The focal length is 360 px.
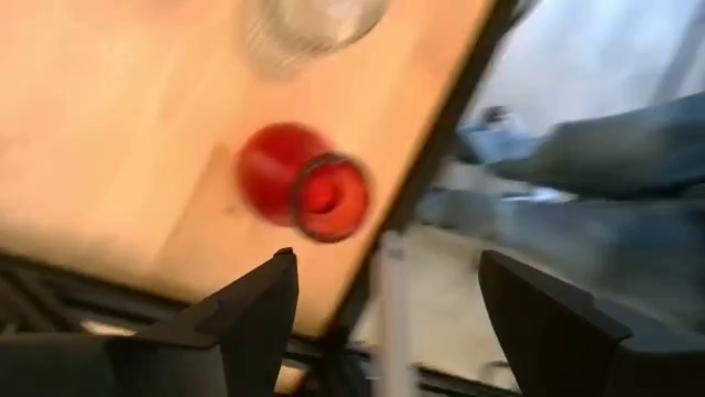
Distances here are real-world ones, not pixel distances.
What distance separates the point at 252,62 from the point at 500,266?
21.0 cm

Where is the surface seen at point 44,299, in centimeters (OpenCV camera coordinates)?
(-15.7, 4.9, 17.8)

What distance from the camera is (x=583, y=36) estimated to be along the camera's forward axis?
1487 mm

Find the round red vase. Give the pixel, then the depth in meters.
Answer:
(303, 182), 0.172 meters

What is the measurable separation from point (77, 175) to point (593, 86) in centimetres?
191.0

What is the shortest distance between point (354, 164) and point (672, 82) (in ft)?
7.885

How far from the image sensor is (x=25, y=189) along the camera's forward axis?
0.659 ft

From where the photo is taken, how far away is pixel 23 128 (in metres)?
0.195

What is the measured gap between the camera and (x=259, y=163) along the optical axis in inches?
8.56

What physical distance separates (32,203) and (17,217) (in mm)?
11

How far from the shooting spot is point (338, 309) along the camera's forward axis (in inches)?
12.09

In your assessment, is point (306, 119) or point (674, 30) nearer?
point (306, 119)

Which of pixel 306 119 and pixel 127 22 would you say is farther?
pixel 306 119

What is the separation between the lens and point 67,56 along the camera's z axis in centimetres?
19.6

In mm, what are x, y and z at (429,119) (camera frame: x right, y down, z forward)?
(63, -70, 305)

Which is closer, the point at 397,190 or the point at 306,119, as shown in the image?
the point at 306,119

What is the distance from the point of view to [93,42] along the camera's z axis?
199 mm

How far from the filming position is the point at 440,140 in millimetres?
313
